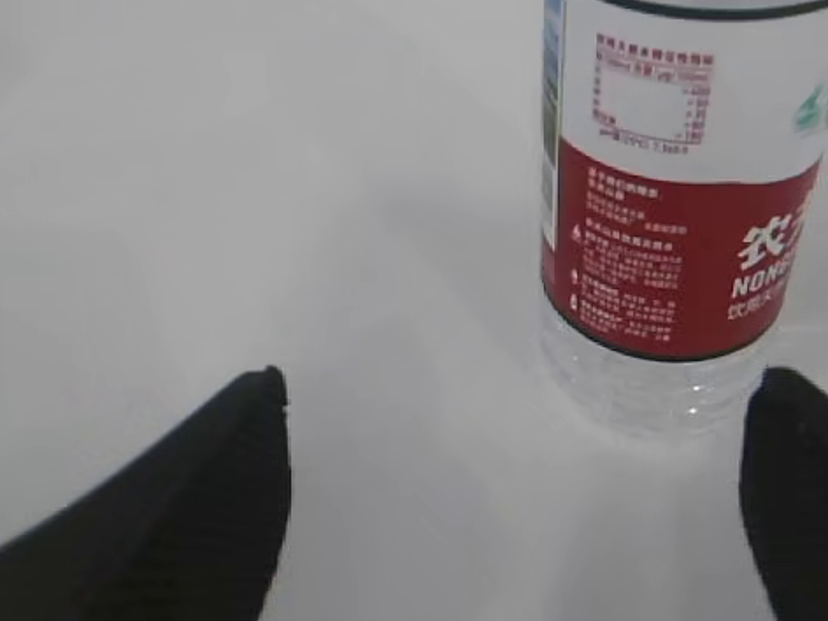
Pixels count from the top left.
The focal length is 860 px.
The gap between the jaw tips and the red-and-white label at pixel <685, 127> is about 67 mm.
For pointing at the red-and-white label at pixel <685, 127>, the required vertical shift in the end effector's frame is up.
